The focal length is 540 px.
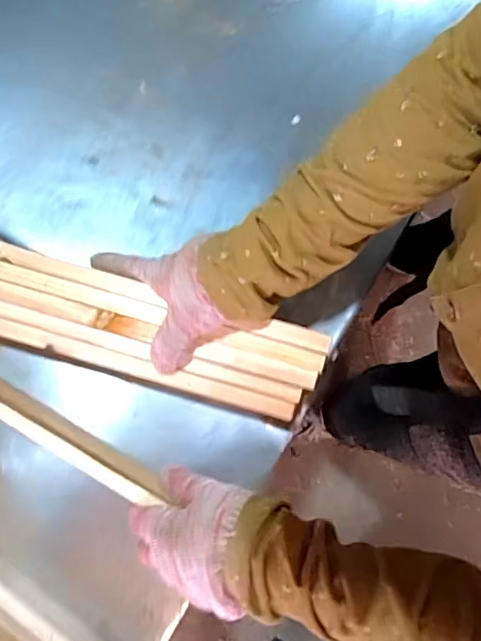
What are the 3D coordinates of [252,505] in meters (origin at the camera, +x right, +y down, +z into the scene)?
(0.006, 0.130, 0.392)

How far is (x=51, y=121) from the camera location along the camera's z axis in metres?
0.512

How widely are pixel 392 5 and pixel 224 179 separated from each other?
266mm

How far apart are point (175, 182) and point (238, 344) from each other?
0.184 metres

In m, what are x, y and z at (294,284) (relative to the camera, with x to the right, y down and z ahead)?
(0.037, -0.029, 0.404)

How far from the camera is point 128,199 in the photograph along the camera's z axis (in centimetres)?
51.1

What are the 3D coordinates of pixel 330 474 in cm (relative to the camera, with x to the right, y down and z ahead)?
(19.1, 33.8, 123.6)

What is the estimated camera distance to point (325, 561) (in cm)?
36.0

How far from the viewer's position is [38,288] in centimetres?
44.1

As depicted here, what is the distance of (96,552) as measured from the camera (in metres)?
0.495

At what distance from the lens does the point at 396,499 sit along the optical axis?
122.5 cm

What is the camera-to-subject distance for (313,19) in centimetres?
56.1

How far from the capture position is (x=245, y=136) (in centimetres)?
53.5

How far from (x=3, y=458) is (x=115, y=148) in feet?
1.013

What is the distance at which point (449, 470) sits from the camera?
56.6 cm

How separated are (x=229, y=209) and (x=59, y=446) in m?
0.267
